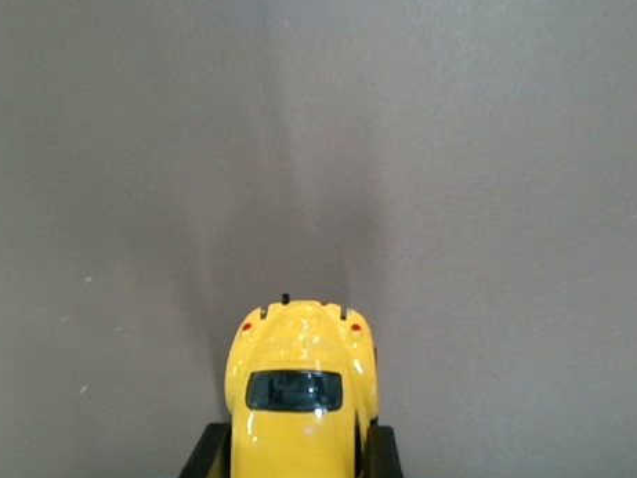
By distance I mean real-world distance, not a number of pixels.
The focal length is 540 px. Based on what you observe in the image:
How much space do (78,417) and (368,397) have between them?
0.12m

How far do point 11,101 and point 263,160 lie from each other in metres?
0.09

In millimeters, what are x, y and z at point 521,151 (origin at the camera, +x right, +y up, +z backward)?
(71, 30, -185)

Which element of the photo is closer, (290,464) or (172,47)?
(290,464)

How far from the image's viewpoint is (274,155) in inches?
7.51

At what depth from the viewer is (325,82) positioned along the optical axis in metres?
0.19

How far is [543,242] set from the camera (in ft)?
0.61

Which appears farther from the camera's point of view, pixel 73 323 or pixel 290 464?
pixel 73 323

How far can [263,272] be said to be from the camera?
0.19m

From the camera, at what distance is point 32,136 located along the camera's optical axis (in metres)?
0.20

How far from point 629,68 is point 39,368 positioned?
9.35 inches

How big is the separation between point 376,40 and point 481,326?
0.11 meters

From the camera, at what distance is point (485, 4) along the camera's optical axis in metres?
0.18

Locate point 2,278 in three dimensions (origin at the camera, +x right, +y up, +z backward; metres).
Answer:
(-0.117, -0.015, -0.200)

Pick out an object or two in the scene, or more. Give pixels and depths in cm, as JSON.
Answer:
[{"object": "yellow beetle car", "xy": [299, 446], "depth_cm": 13.6}]

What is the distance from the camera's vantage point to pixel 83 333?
0.652 feet

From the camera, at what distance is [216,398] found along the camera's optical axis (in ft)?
0.65
